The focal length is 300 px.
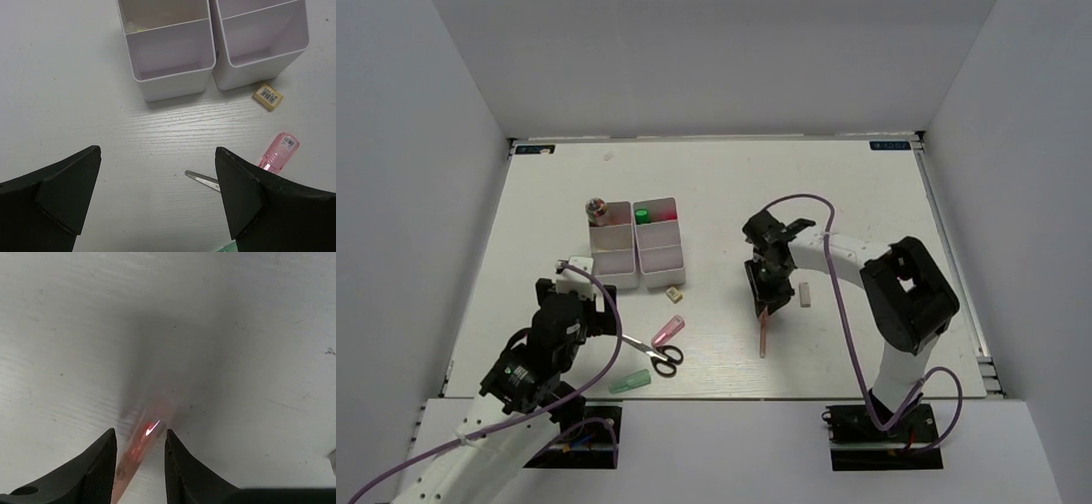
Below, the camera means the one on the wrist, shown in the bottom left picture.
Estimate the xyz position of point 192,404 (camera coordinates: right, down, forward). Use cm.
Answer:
(1.1, 1.2, 13.4)

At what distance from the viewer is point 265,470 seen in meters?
0.157

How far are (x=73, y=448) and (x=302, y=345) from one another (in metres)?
0.132

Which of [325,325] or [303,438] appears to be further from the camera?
[303,438]

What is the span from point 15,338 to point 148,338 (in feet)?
0.187

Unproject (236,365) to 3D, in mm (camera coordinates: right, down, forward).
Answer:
(26, -5, 117)

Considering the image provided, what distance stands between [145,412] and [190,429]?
0.023 metres

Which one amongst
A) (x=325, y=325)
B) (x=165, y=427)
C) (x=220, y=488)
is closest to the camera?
(x=220, y=488)

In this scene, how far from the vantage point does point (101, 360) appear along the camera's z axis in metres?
0.125

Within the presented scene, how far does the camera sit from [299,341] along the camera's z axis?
0.106m

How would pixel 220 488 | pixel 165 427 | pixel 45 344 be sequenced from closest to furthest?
pixel 220 488, pixel 45 344, pixel 165 427

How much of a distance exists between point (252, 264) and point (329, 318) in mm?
31

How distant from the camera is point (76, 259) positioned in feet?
0.326

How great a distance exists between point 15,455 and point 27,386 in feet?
0.240

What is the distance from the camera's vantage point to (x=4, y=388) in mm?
147

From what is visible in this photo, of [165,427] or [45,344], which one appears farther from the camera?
[165,427]

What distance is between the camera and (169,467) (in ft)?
0.402

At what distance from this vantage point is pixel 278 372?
11.6cm

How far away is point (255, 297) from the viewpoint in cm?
9.9

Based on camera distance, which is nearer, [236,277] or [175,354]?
[236,277]

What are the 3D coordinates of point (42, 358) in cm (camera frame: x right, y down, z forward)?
(-5.5, -0.9, 13.0)

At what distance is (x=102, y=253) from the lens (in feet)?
0.318

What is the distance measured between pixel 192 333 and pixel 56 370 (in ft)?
0.211
